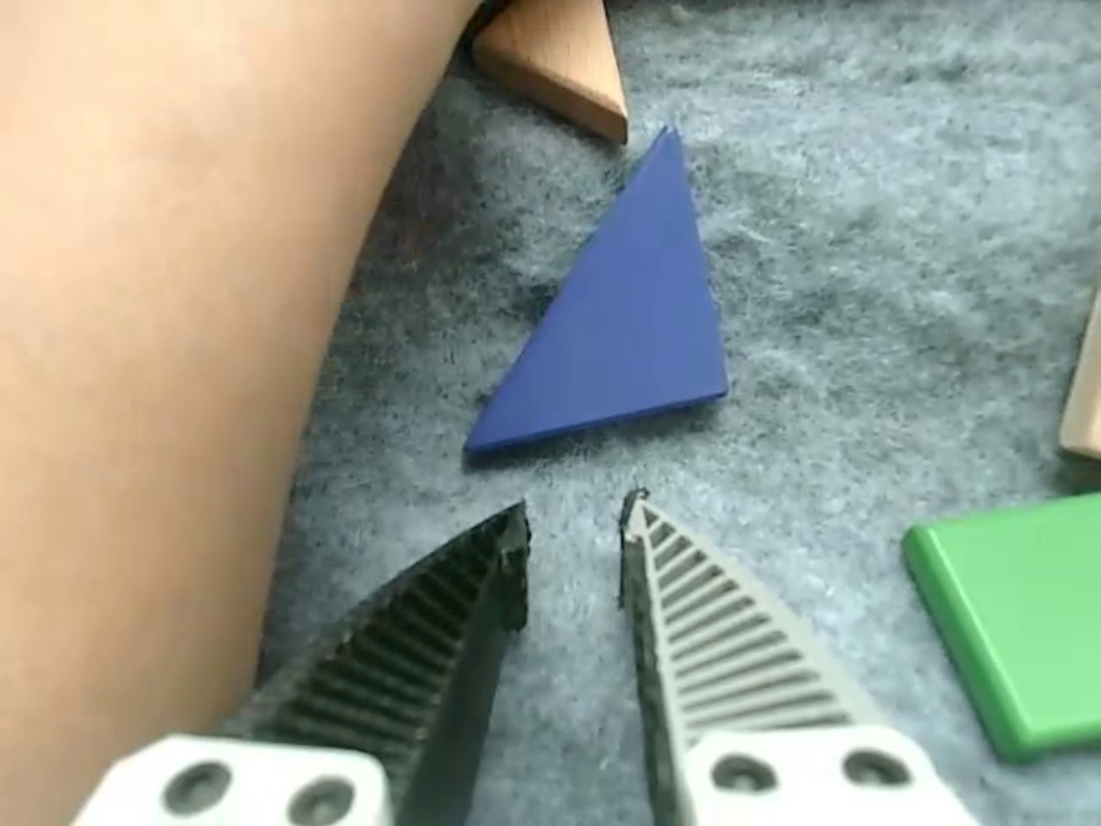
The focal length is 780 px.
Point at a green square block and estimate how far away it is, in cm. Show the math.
Location: (1007, 580)
Opposite edges: (1000, 512), (1043, 750)
Size in the image = sqrt((1043 - 1000)^2 + (750 - 512)^2) = 242 px
Actual size: about 3.7 cm
Depth = focal length * actual size / size in the image = 780 * 3.7 / 242 = 11.9 cm
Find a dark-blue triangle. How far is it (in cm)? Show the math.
Location: (625, 345)
Opposite edges: (563, 286), (727, 387)
Size in the image = sqrt((727 - 563)^2 + (387 - 286)^2) = 193 px
Actual size: about 3.3 cm
Depth = focal length * actual size / size in the image = 780 * 3.3 / 193 = 13.3 cm
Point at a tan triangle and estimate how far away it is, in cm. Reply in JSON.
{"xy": [547, 50], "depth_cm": 14.3}
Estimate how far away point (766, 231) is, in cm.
14.3
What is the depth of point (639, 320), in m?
0.134
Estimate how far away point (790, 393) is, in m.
0.139
